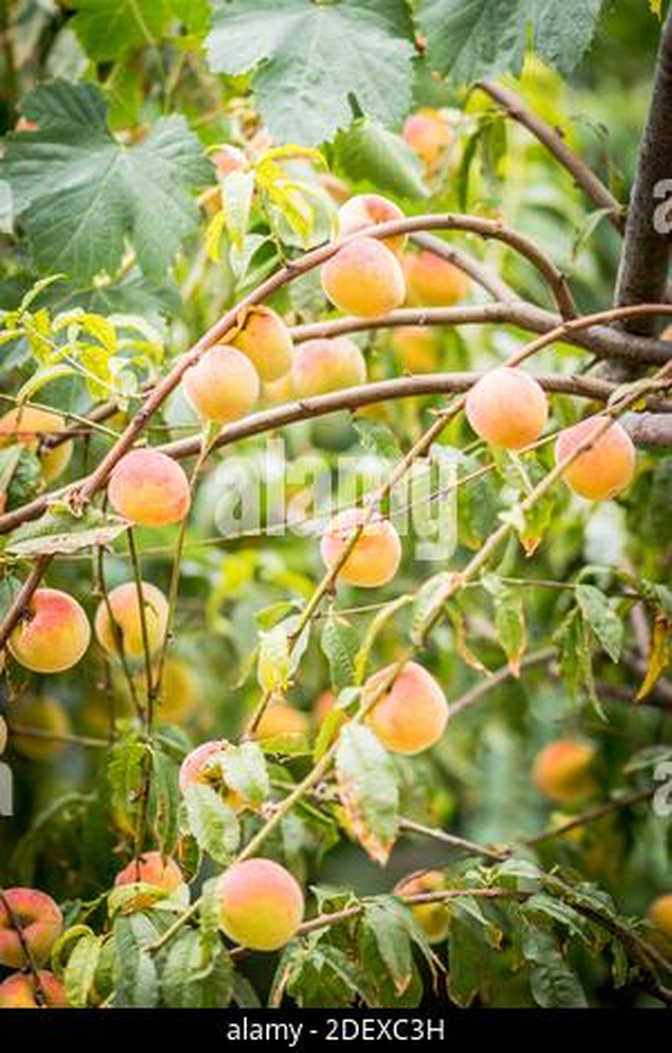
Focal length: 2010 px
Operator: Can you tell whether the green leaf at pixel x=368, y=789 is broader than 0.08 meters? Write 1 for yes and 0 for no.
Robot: 0
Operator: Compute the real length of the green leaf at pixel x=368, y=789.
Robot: 0.09 meters
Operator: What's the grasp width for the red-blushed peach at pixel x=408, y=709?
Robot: 0.05 meters
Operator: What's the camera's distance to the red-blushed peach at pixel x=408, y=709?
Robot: 1.32 meters
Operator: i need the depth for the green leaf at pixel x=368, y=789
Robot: 1.25 meters
